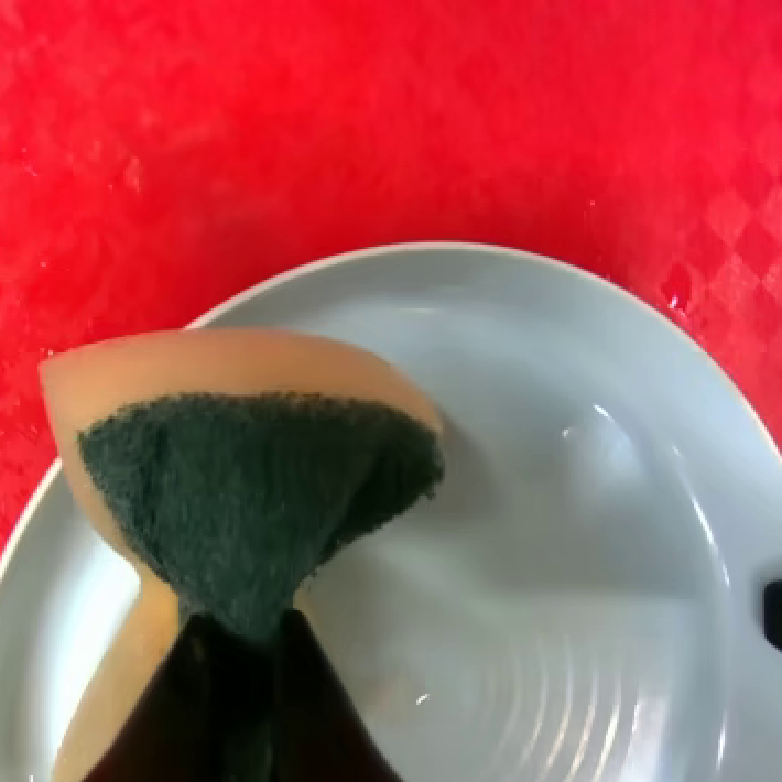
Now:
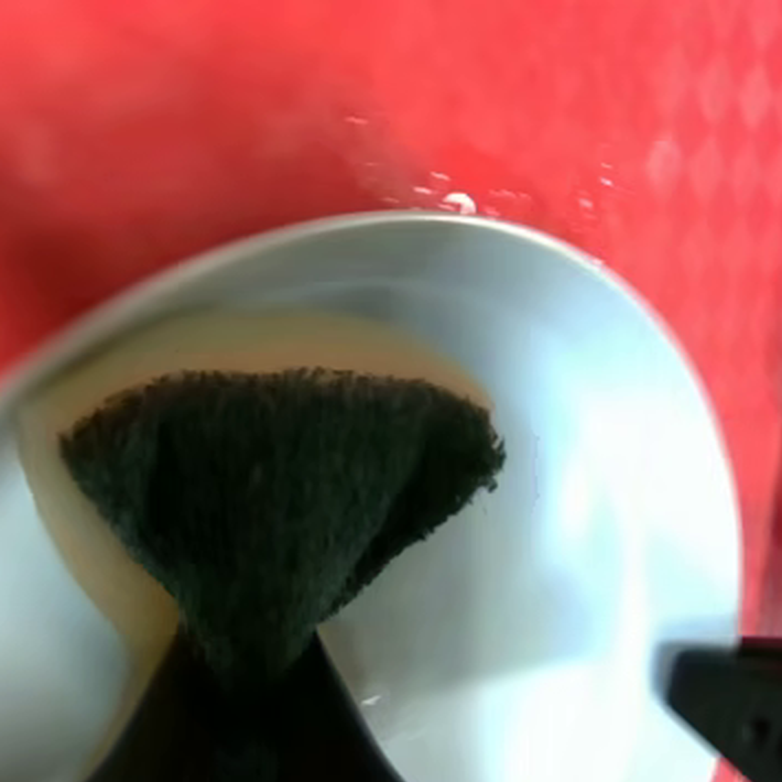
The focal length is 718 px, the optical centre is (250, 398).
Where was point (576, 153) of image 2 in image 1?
[568, 146]
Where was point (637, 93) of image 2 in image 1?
[625, 94]
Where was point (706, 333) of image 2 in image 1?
[757, 290]
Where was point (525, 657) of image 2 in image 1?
[582, 570]
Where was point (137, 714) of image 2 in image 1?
on the gripper
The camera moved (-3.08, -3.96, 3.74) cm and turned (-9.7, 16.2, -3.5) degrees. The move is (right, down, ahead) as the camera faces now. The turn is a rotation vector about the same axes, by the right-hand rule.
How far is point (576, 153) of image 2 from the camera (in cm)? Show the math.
Same point in image 1: (568, 146)
Lens distortion: small
With the camera's turn undone = (568, 146) rotated by (9.7, -16.2, 3.5) degrees = (378, 42)
Disparity in x = 378 − 576 = -198 px
Pixels from centre = 378 − 250 = 128 px
Depth = (focal length × move right − pixels from centre × move ahead) ÷ disparity = (718 × (-3.08) − 128 × 3.74) ÷ (-198) = (-2211.44 − 478.72) ÷ (-198) = -2690.16 ÷ (-198) = 13.6 cm
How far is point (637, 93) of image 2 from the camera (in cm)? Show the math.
Same point in image 1: (625, 94)
Lens distortion: small
With the camera's turn undone = (625, 94) rotated by (9.7, -16.2, 3.5) degrees = (434, -2)
Disparity in x = 434 − 637 = -203 px
Pixels from centre = 434 − 250 = 184 px
Depth = (focal length × move right − pixels from centre × move ahead) ÷ disparity = (718 × (-3.08) − 184 × 3.74) ÷ (-203) = (-2211.44 − 688.16) ÷ (-203) = -2899.6 ÷ (-203) = 14.3 cm
